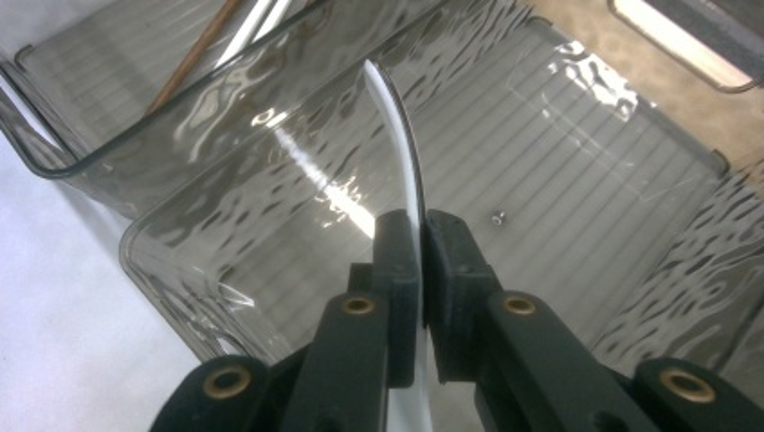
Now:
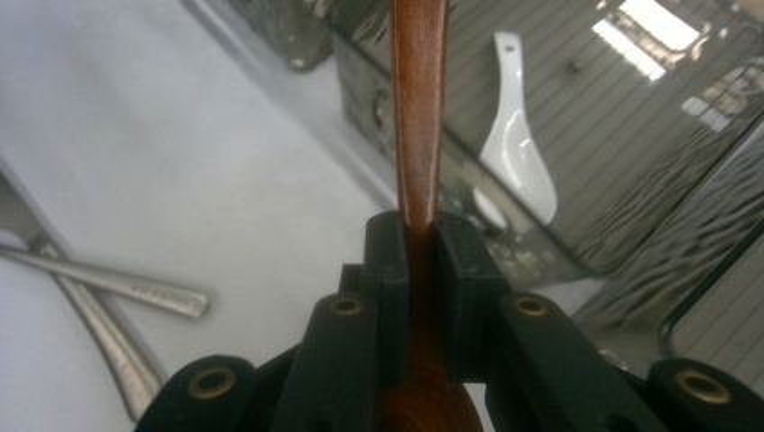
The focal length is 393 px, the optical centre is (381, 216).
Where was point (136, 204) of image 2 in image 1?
out of view
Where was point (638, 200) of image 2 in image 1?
hidden
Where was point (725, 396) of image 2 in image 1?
on the gripper
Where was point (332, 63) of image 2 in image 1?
hidden
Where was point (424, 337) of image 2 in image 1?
moved
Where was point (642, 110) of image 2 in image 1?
[580, 271]
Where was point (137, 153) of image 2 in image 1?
out of view
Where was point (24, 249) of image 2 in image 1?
out of view
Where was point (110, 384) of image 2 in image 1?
out of view
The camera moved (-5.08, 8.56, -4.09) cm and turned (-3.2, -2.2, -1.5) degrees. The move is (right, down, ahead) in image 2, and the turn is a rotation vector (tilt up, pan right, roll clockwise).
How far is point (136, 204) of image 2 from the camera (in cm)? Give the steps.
Same point in image 1: out of view, so can't triangulate
Estimated depth ≈ 21.6 cm
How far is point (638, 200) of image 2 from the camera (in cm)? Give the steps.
Same point in image 1: hidden, so can't triangulate
Estimated depth ≈ 22.3 cm
